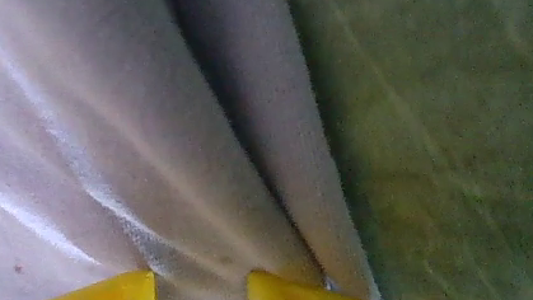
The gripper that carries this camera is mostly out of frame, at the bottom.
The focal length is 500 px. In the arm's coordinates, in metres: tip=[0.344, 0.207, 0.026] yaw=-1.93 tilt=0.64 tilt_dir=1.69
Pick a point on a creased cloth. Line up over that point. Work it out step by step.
Creased cloth: at (41, 22)
Spot straight below the gripper: (206, 291)
Offset right in the picture ≈ -0.028 m
Offset up in the picture ≈ 0.050 m
Picture right, in the arm's axes = (cos(yaw), sin(yaw)) = (cos(-1.93), sin(-1.93)) = (-0.352, -0.936)
Picture up, in the arm's axes = (-sin(yaw), cos(yaw)) = (0.936, -0.352)
Move = offset right × picture right + offset up × picture up = -0.028 × (-0.352, -0.936) + 0.050 × (0.936, -0.352) = (0.057, 0.009) m
Goal = tip + move = (0.344, 0.207) + (0.057, 0.009) = (0.401, 0.216) m
Length of the move = √(0.057² + 0.009²) = 0.058 m
Already lined up (within 0.02 m)? 0.058 ≥ 0.02, so no
